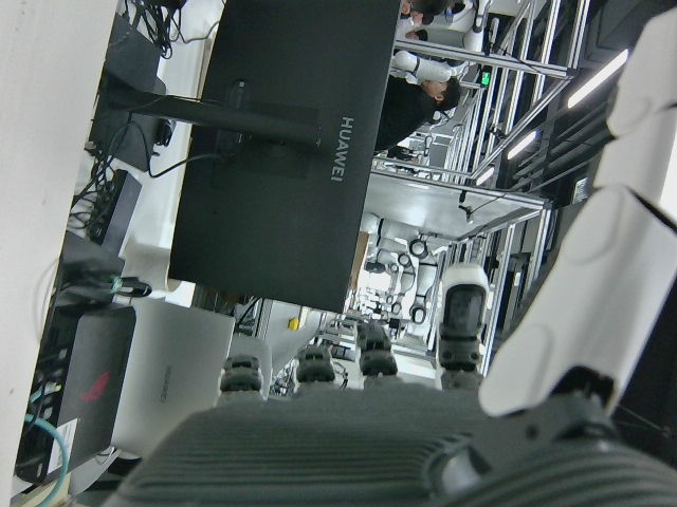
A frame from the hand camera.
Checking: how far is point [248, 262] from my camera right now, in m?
0.747m

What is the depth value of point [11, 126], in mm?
432mm

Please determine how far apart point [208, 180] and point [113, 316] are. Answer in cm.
24.5cm

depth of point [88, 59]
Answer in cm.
51.0cm

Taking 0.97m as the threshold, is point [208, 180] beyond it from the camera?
No

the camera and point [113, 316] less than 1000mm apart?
Yes

